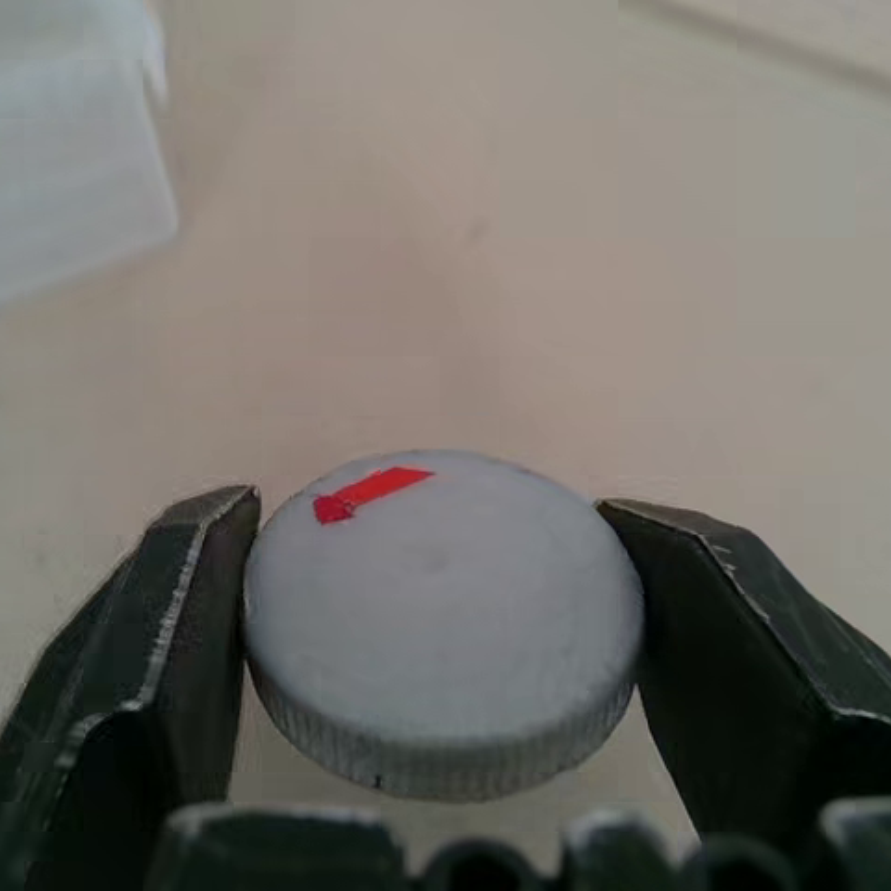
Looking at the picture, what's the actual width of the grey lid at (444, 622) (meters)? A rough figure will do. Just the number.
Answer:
0.04
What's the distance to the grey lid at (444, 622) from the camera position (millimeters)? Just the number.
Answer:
78
